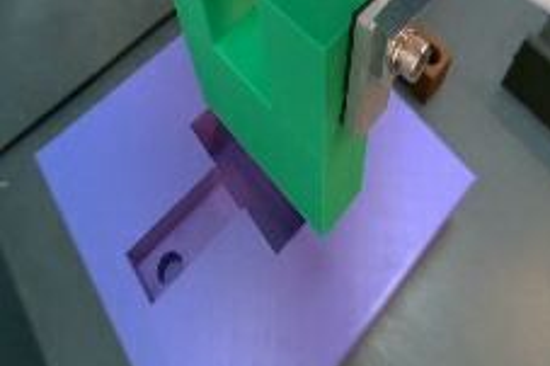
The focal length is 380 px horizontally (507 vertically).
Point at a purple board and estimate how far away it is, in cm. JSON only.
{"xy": [228, 357], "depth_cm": 22.5}
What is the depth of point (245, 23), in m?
0.186
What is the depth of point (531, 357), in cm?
27.2
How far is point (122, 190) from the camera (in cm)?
26.9
